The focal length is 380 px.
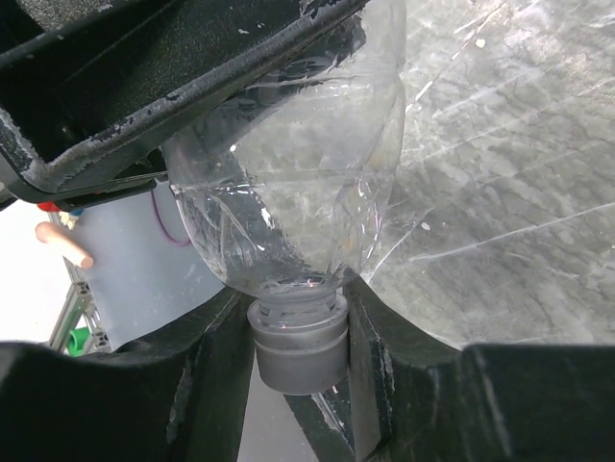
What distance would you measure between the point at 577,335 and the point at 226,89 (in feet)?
0.907

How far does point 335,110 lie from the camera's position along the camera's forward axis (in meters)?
0.098

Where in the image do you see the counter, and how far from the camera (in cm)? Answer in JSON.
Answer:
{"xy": [509, 192], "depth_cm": 27.0}

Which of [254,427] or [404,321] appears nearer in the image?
[404,321]

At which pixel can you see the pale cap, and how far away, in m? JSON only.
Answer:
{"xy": [299, 359], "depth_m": 0.109}

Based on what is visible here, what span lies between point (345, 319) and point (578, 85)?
0.237m

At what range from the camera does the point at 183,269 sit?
53.9 cm

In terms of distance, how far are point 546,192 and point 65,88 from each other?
27.5 cm

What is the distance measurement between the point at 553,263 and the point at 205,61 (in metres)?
0.263

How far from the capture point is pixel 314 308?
4.39 inches

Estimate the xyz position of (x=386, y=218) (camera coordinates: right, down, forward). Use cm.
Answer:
(6.4, -1.0, 33.4)

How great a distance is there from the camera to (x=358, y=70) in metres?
0.097

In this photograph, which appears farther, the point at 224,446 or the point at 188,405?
the point at 224,446

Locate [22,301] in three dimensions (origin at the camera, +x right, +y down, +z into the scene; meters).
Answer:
(-0.755, 0.187, 0.966)

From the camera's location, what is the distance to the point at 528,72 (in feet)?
0.844

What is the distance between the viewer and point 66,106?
3.17 inches

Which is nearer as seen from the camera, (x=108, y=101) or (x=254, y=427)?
(x=108, y=101)

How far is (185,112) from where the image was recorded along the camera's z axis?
78 millimetres

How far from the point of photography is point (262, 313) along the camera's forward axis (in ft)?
0.375
